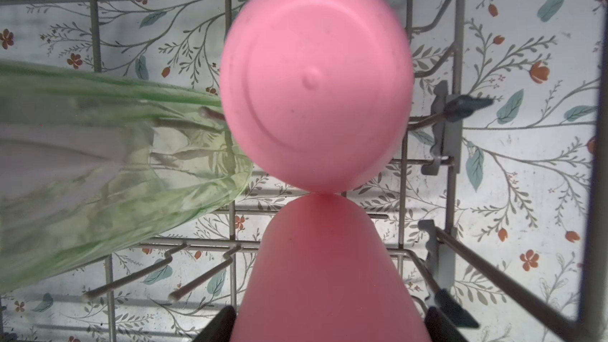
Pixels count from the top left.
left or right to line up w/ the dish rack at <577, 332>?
I'd say right.
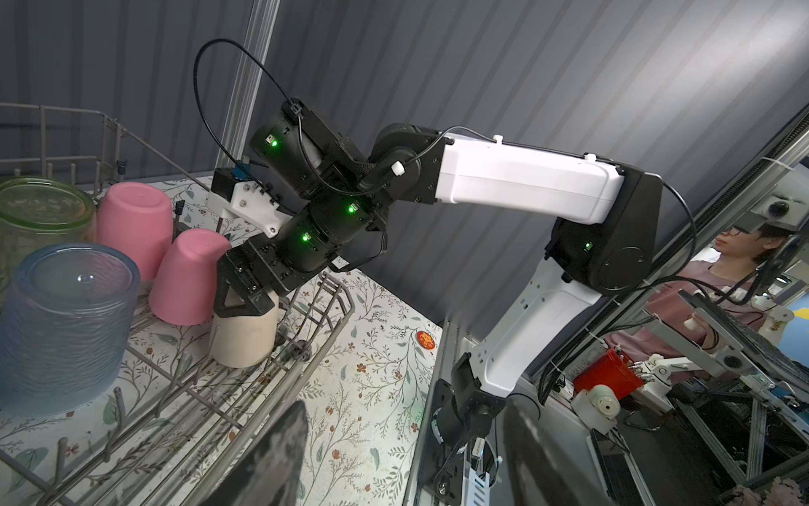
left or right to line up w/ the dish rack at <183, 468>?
I'd say left.
